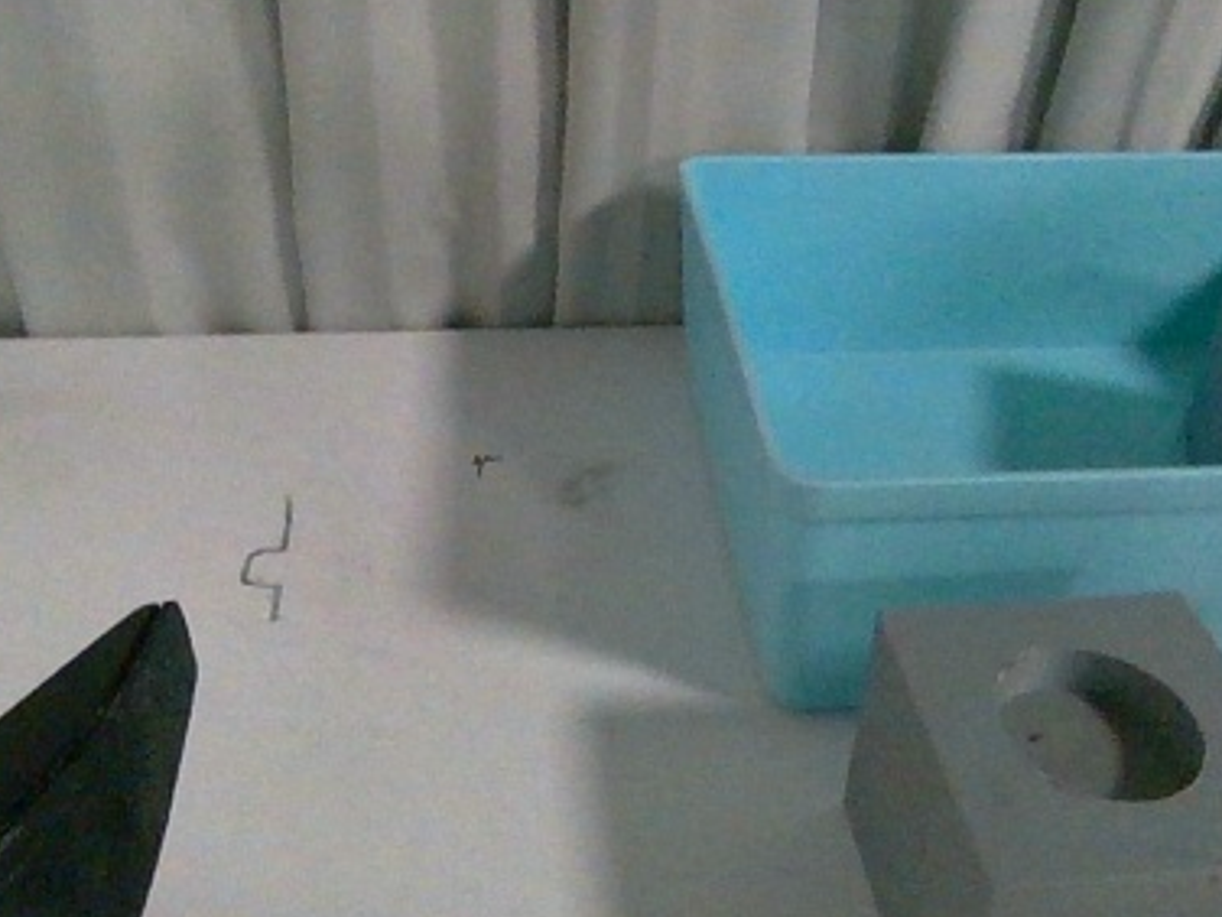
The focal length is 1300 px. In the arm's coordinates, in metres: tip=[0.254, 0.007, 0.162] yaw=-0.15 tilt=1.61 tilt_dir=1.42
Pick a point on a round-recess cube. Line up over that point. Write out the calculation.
Round-recess cube: at (1080, 863)
Spot straight below the gripper: below the image
Gap right in the image ≈ 0.108 m
Gap up in the image ≈ 0.120 m
Image right, in the arm's axes = (cos(yaw), sin(yaw)) = (cos(-0.15), sin(-0.15)) = (0.989, -0.149)
Image up, in the arm's axes = (-sin(yaw), cos(yaw)) = (0.149, 0.989)
Move = gap right · image right + gap up · image up = 0.108 · (0.989, -0.149) + 0.120 · (0.149, 0.989) = (0.125, 0.103) m
New position = tip + move = (0.254, 0.007) + (0.125, 0.103) = (0.379, 0.110) m
Length of the move = √(0.125² + 0.103²) = 0.162 m
Lined up before moving (within 0.02 m)? 0.162 ≥ 0.02, so no
